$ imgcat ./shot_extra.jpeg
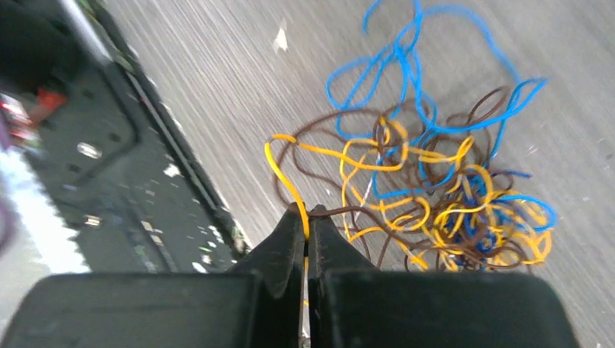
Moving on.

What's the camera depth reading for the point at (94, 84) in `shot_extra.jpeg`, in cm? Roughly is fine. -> 28 cm
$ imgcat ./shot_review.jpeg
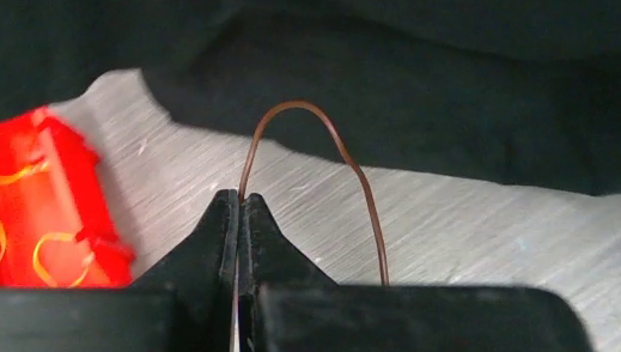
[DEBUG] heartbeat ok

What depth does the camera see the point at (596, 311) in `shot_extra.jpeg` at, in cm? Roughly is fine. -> 23 cm
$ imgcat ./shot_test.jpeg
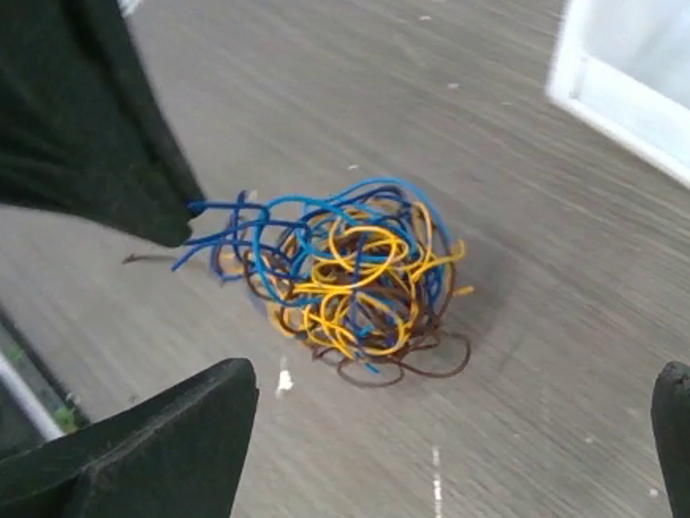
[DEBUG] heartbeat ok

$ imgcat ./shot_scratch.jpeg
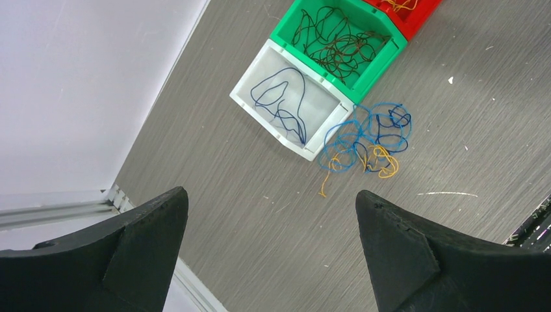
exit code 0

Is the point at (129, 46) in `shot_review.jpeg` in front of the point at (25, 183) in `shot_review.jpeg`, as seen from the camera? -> yep
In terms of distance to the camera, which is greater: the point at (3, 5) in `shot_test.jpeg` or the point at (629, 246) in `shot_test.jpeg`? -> the point at (629, 246) in `shot_test.jpeg`
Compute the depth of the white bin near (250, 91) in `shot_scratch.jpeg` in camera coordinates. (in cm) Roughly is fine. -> 50 cm
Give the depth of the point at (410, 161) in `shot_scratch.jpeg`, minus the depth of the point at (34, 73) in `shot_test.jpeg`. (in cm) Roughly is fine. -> 30 cm
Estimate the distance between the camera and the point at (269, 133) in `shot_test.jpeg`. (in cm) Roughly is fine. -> 45 cm
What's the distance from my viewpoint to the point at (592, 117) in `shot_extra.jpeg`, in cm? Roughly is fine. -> 23 cm
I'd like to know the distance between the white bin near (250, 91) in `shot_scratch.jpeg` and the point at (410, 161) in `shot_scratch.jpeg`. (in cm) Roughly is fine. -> 29 cm
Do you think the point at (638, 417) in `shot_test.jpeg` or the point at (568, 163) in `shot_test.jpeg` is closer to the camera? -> the point at (638, 417) in `shot_test.jpeg`
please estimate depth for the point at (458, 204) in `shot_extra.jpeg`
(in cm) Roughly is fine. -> 24 cm
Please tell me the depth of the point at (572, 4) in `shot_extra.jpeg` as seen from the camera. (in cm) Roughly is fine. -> 24 cm
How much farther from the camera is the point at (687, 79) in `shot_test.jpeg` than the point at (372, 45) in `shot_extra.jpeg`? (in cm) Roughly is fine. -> 6 cm
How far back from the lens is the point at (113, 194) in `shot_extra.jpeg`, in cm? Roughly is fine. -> 28 cm
